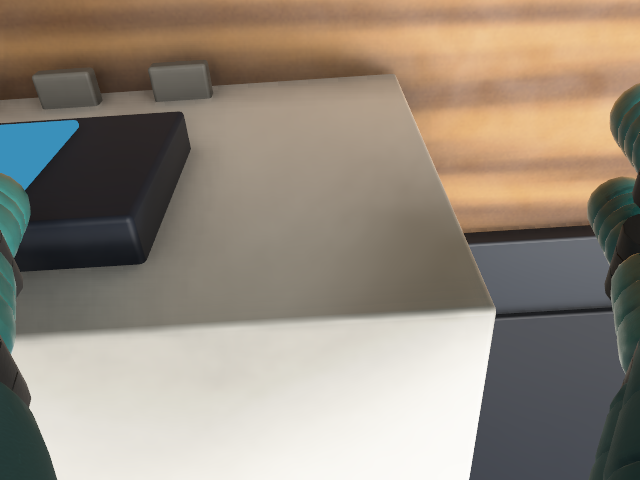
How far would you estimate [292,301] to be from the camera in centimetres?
15.1

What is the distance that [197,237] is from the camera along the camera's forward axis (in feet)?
0.59

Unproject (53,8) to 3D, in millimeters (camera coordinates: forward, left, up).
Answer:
(283, 137, 119)

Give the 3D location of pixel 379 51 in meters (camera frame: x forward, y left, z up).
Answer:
(0.299, -0.032, 0.102)

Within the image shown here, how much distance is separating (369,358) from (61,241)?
0.10 metres

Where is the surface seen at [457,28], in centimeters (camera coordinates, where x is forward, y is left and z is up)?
(29.3, -7.3, 11.3)

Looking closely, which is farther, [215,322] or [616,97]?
[616,97]

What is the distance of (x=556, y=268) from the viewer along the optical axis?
0.37 m

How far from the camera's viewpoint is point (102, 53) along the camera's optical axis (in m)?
0.30

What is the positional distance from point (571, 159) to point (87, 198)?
285 millimetres

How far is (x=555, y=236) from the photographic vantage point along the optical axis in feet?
1.17

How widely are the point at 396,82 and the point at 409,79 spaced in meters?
0.02

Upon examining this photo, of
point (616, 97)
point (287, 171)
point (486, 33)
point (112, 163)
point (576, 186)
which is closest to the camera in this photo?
point (112, 163)

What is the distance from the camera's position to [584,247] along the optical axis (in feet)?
1.18

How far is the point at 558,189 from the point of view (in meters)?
0.35

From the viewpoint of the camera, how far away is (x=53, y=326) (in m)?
0.15

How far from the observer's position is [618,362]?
41.0 cm

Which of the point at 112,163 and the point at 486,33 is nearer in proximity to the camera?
the point at 112,163

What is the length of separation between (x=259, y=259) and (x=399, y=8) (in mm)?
184

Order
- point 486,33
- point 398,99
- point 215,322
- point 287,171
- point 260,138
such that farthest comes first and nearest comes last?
1. point 486,33
2. point 398,99
3. point 260,138
4. point 287,171
5. point 215,322

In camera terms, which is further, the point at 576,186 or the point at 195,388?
the point at 576,186

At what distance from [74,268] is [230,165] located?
76 mm

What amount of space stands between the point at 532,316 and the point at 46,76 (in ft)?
1.10
